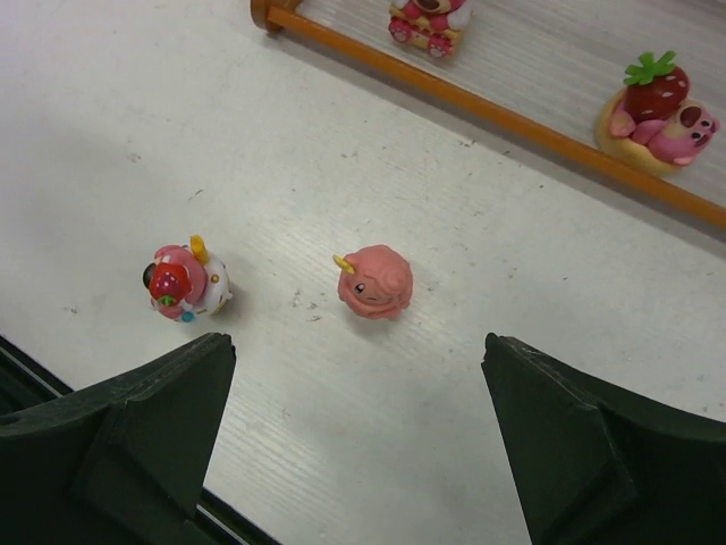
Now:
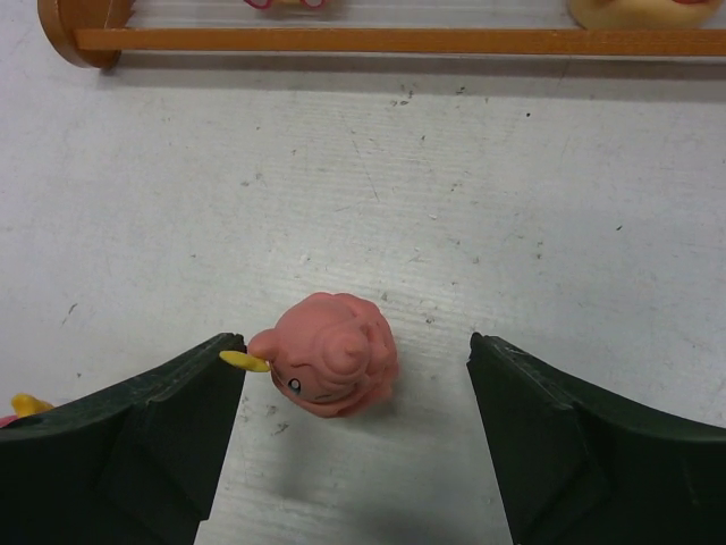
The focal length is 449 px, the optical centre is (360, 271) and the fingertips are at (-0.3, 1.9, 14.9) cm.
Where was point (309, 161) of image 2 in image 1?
[391, 158]
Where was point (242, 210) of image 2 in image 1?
[335, 172]
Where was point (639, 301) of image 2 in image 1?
[557, 325]
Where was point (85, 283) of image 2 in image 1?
[212, 178]
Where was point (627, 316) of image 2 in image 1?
[547, 331]
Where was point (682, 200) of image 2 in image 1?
[608, 277]
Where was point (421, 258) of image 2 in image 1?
[439, 249]
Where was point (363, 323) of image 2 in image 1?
[405, 270]
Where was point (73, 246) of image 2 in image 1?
[211, 150]
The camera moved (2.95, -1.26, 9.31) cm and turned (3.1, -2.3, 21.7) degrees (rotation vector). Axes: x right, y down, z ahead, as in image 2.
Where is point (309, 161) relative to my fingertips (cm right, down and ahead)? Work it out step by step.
Match in image 1: (391, 158)
Lens distortion: small
Corrected for the turn = (391, 158) rotated by (-3.1, 2.3, -21.7) degrees = (369, 176)
Parallax in x = 369 - 309 = 60 px
Pixels from centre = 369 - 360 = 9 px
Depth = (focal length × move right - pixels from centre × move ahead) / parallax = (449 × 2.95 - 9 × 9.31) / 60 = (1324.55 - 83.79) / 60 = 1240.76 / 60 = 20.7 cm
Right of the camera = (x - centre x) × depth / focal length = (309 - 360) × 20.7 / 449 = -2.4 cm
Down from the camera = (y - centre y) × depth / focal length = (161 - 271) × 20.7 / 449 = -5.1 cm
Offset = (right, down, depth) - fingertips = (-2.4, -5.1, 20.7) - (-0.3, 1.9, 14.9) = (-2.1, -7.0, 5.8) cm
Between the fingers? no
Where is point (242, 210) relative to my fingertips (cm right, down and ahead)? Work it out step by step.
Match in image 1: (335, 172)
Lens distortion: small
Corrected for the turn = (335, 172) rotated by (-3.1, 2.3, -21.7) degrees = (323, 210)
Parallax in x = 323 - 242 = 81 px
Pixels from centre = 323 - 360 = -37 px
Depth = (focal length × move right - pixels from centre × move ahead) / parallax = (449 × 2.95 - (-37) × 9.31) / 81 = (1324.55 - (-344.47)) / 81 = 1669.02 / 81 = 20.6 cm
Right of the camera = (x - centre x) × depth / focal length = (242 - 360) × 20.6 / 449 = -5.4 cm
Down from the camera = (y - centre y) × depth / focal length = (210 - 271) × 20.6 / 449 = -2.8 cm
Offset = (right, down, depth) - fingertips = (-5.4, -2.8, 20.6) - (-0.3, 1.9, 14.9) = (-5.1, -4.7, 5.7) cm
Between the fingers? no
